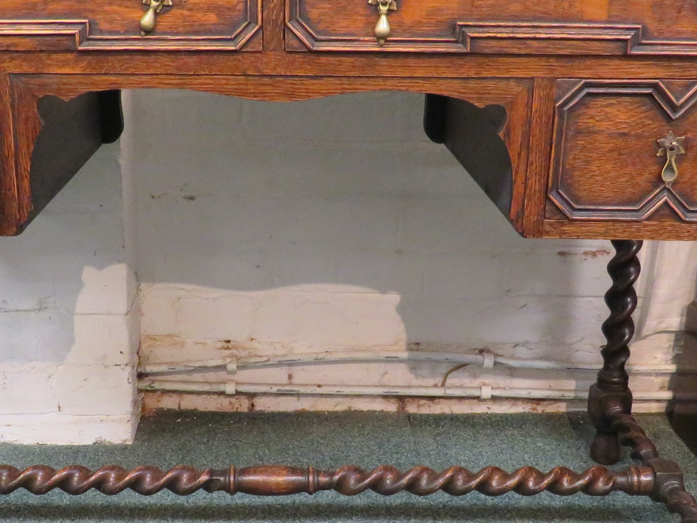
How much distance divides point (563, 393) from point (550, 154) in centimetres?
121

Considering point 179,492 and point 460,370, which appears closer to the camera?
point 179,492

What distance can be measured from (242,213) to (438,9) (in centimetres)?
105

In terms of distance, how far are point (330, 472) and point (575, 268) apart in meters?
0.90

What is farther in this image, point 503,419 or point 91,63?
point 503,419

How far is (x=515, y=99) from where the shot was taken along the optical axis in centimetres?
138

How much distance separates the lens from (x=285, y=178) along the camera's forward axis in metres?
2.27

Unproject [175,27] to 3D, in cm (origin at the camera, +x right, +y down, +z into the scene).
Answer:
(-24, -32, 131)

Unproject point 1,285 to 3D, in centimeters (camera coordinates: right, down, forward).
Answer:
(-79, 6, 212)

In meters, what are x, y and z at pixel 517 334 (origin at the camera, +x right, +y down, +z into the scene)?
(0.42, 0.19, 2.43)

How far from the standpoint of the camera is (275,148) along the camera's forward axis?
7.38 feet

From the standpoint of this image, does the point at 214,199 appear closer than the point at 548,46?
No

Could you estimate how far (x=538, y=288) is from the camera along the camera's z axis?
239 cm

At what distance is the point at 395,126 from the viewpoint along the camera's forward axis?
7.36ft

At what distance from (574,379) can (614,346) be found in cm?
28

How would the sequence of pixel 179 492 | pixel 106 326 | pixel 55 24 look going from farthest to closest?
pixel 106 326 > pixel 179 492 > pixel 55 24

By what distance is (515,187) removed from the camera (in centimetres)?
141

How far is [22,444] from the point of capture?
7.25 feet

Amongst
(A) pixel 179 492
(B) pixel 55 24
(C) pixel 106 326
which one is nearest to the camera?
(B) pixel 55 24

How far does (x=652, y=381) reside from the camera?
250cm

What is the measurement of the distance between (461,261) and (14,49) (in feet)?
4.31

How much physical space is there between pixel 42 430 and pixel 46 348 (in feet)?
0.68

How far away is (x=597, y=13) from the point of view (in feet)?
4.42
